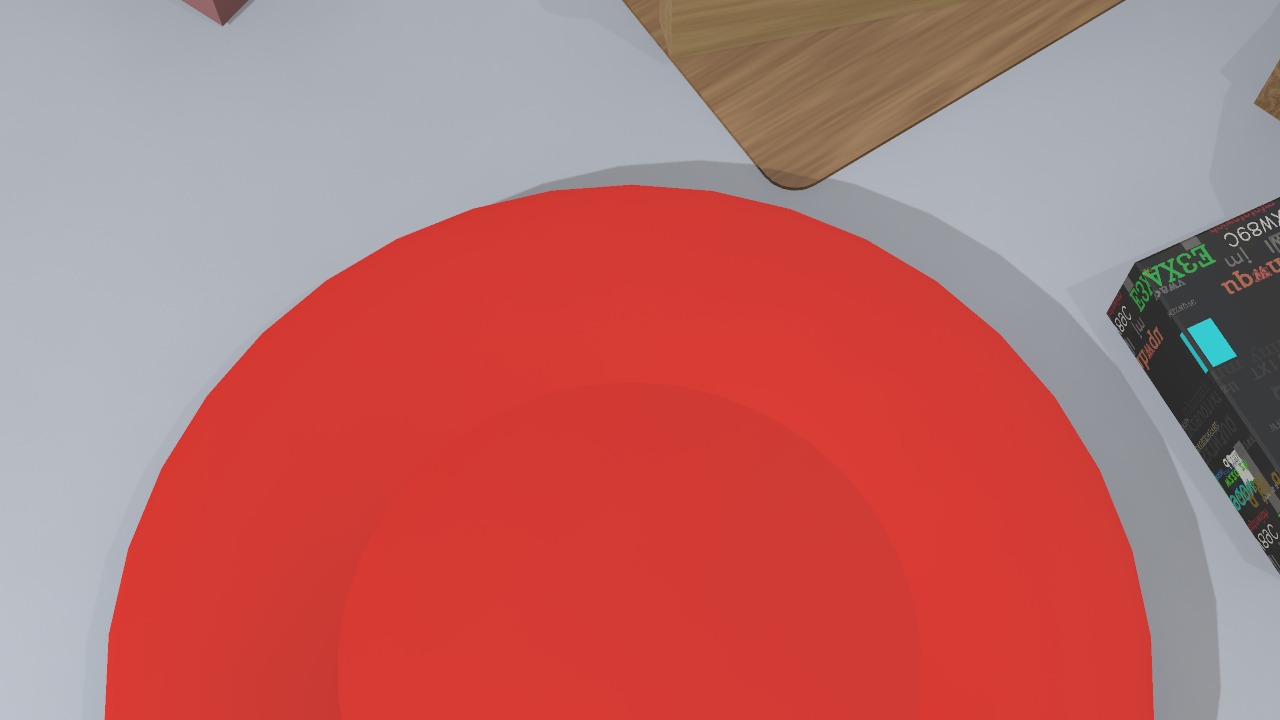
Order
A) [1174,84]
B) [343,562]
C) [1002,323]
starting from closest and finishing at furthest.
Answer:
[343,562]
[1002,323]
[1174,84]

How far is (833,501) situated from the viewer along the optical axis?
0.43 meters

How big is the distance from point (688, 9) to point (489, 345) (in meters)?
0.11

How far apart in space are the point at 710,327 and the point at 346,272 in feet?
0.32

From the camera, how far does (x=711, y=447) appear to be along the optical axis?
0.43 m

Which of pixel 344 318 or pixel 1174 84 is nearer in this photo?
pixel 344 318

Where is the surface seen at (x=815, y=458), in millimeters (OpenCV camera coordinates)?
(45, 25, 431)

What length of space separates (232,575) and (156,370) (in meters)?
0.07

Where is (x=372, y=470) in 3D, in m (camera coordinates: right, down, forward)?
(-0.068, 0.028, 0.427)

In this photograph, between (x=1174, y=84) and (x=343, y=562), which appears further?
(x=1174, y=84)

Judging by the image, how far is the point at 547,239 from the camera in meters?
0.45

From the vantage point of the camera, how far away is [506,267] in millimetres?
444

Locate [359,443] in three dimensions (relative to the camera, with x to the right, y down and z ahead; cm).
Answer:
(-7.1, 2.1, 42.8)

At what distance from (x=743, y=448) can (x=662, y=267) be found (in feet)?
0.17

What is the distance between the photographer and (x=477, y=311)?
44.1cm

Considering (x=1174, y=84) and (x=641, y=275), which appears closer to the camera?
(x=641, y=275)

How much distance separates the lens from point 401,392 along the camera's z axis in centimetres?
43.3

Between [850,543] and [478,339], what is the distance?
0.358ft

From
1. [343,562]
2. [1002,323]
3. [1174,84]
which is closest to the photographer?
[343,562]

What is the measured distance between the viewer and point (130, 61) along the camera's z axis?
48.8cm

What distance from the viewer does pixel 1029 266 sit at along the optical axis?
1.506ft

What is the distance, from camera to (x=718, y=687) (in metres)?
0.41

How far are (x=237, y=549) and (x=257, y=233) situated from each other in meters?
0.10
